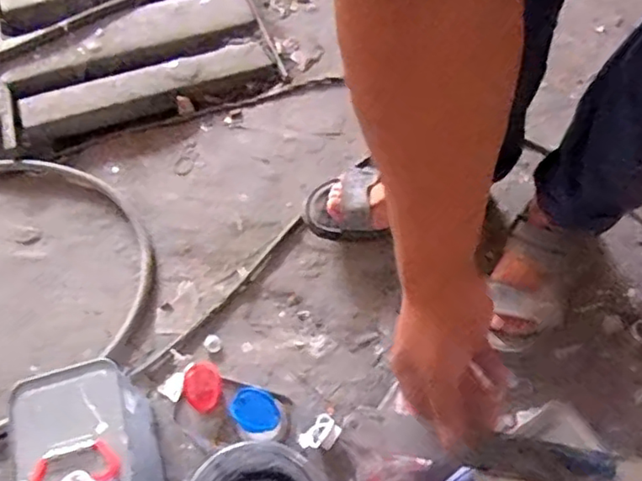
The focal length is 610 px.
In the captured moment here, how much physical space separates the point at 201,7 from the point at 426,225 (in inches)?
34.01

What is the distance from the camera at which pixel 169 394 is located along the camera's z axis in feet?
2.490

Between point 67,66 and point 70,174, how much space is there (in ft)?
0.656

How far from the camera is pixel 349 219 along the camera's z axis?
2.674 ft

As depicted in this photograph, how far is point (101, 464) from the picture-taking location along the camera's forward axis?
577 mm

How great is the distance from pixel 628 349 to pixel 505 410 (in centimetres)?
18.1

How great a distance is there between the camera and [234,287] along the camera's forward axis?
833 mm

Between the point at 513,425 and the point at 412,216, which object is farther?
the point at 513,425

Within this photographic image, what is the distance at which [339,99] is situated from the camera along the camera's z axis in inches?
37.86

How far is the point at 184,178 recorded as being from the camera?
93.1cm

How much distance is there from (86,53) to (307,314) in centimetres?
58.6

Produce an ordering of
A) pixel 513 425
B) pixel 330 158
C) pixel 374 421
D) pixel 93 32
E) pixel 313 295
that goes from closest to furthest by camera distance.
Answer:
1. pixel 374 421
2. pixel 513 425
3. pixel 313 295
4. pixel 330 158
5. pixel 93 32

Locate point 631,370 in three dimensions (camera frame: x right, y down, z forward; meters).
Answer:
(0.388, 0.163, 0.760)

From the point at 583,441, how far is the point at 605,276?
1.296 feet

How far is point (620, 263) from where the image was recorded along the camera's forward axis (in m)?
0.832

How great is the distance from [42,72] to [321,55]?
45.5 centimetres

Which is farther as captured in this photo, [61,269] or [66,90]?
[66,90]

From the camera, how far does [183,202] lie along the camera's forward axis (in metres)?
0.908

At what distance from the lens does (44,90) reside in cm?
96.7

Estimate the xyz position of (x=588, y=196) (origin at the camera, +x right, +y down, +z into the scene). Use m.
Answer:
(0.298, -0.049, 0.677)

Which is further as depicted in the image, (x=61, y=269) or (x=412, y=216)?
(x=61, y=269)

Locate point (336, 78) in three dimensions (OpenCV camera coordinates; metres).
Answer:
(0.026, -0.262, 0.984)

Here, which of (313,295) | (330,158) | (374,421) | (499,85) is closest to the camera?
(499,85)
